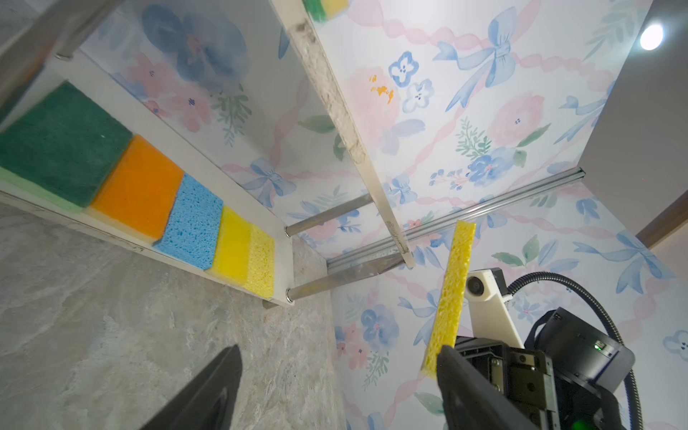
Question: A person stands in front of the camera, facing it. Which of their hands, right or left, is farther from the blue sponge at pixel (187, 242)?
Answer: left

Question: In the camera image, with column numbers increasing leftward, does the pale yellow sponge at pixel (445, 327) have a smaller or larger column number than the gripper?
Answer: smaller

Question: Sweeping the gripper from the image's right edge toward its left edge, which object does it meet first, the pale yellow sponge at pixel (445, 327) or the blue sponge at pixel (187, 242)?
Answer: the pale yellow sponge

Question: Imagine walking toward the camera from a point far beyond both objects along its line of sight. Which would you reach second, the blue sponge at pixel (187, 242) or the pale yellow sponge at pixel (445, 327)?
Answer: the pale yellow sponge

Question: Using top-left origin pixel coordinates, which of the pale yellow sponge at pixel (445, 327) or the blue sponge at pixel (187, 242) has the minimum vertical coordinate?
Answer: the blue sponge

